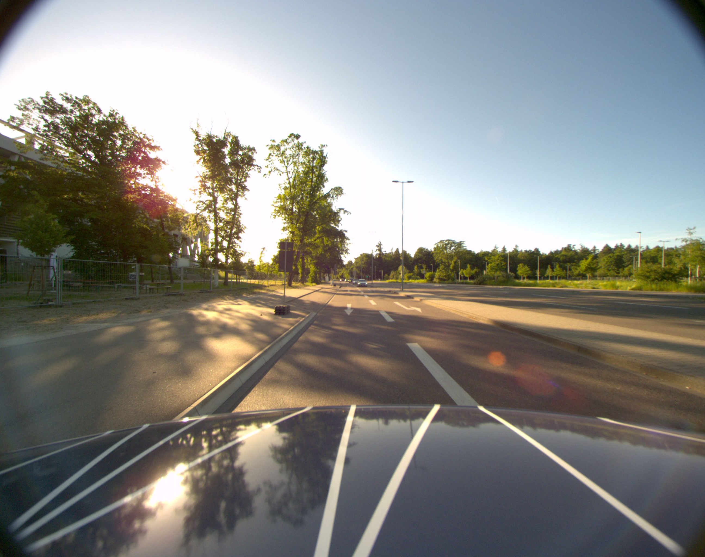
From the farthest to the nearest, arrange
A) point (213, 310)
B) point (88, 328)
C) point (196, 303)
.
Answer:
point (196, 303), point (213, 310), point (88, 328)

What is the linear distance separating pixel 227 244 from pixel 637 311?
38.9 meters

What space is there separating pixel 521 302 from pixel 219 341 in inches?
628

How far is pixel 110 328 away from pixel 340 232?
39.5 m

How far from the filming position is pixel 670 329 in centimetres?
704

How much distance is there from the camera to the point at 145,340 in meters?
6.13

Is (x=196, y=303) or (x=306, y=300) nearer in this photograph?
(x=196, y=303)

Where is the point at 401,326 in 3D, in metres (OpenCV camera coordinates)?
(1.63, 1.54, 8.49)

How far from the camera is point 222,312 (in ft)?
35.9

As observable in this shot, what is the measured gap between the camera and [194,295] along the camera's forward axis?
707 inches

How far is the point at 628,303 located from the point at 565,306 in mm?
4018

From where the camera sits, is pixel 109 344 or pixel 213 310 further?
pixel 213 310

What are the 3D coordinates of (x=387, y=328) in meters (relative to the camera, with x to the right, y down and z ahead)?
(1.11, 1.58, 8.23)

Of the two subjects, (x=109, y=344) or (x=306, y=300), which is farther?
(x=306, y=300)

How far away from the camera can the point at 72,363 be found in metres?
4.44

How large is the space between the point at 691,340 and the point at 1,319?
1938 centimetres

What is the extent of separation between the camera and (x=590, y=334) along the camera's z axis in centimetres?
605

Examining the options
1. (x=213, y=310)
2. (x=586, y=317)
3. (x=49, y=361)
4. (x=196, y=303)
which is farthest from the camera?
(x=196, y=303)

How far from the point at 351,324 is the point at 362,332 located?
1.50 meters

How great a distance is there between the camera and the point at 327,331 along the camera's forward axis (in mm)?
8142

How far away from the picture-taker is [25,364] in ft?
14.2

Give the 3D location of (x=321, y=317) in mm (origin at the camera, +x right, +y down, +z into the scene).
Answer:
(-1466, 1638, 11323)

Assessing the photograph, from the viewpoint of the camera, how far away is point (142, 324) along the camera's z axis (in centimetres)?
815
